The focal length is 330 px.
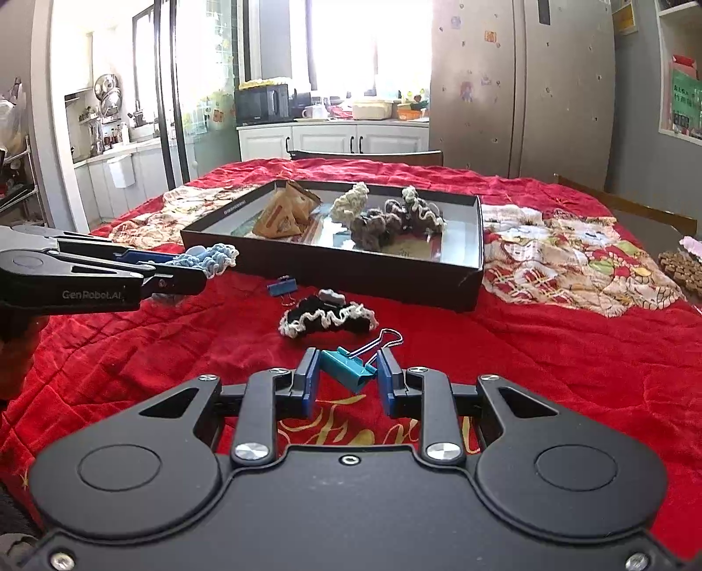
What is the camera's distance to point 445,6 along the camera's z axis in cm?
104.5

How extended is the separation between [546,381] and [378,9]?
8.296 ft

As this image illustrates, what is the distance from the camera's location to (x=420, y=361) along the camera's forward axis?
0.710 feet

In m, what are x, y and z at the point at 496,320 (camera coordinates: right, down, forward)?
(0.120, 0.036, 0.248)

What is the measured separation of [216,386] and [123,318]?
25.6 centimetres

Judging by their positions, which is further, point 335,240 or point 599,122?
point 599,122

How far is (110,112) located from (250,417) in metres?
4.334

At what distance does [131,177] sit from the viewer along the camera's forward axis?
7.906 ft

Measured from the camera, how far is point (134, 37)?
240.5 cm

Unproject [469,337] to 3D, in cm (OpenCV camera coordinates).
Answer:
(9.2, 4.6, 23.5)

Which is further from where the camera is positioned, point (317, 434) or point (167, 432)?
point (317, 434)

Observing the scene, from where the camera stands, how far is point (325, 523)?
3.9 cm

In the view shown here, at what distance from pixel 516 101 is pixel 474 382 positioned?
4.783ft

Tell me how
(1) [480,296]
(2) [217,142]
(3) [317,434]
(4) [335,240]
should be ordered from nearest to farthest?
(3) [317,434], (1) [480,296], (4) [335,240], (2) [217,142]

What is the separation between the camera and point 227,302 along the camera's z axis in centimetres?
28.6

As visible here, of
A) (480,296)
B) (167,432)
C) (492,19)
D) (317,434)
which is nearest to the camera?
(167,432)

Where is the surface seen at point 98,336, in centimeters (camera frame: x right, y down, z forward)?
(-23.8, 5.7, 23.9)

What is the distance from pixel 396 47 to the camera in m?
1.866

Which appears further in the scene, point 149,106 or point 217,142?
point 149,106

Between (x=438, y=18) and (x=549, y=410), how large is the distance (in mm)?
1612

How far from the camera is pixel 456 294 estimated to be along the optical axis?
0.844 ft

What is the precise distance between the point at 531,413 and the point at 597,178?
1659 mm

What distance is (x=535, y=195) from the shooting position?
1.787 feet
